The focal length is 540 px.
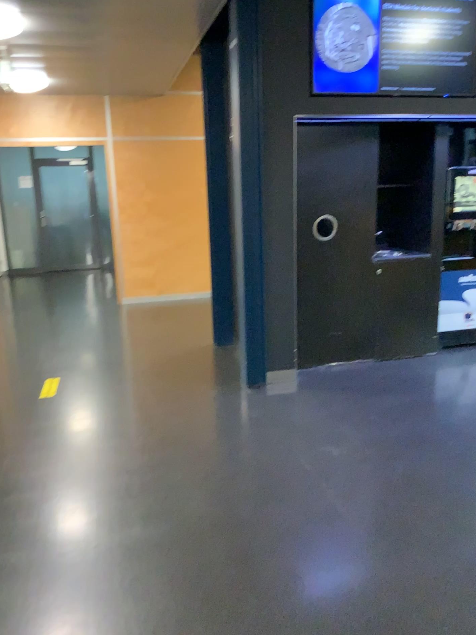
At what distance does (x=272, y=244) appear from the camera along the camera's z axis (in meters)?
3.78

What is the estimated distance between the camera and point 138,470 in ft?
9.17

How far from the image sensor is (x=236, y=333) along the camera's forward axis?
12.6 ft

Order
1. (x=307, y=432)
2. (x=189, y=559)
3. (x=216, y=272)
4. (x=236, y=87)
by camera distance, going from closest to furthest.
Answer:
(x=189, y=559), (x=307, y=432), (x=236, y=87), (x=216, y=272)

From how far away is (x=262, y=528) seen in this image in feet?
7.53

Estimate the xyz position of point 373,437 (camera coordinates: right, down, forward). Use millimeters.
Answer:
(777, 686, 3093)

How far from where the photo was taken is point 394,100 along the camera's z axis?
375 cm

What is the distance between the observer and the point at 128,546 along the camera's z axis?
2202 millimetres

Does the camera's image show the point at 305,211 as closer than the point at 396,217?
Yes

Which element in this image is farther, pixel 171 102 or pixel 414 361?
pixel 171 102

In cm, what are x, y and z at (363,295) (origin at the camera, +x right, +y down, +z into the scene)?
(100, -18, 427)

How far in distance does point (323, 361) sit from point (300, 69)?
216cm

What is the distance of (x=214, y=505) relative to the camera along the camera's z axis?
8.11ft

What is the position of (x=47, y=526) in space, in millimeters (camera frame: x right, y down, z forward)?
(-829, 905, 2348)

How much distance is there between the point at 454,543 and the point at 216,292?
224cm

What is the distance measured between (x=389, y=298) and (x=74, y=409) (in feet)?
8.34

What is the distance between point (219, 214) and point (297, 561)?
94.2 inches

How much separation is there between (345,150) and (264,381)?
1800 mm

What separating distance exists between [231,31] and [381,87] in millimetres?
1128

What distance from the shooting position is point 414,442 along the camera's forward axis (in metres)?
3.00

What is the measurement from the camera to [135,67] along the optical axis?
15.2 ft

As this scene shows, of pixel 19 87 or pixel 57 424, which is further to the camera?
pixel 19 87

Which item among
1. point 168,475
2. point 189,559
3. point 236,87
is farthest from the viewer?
point 236,87
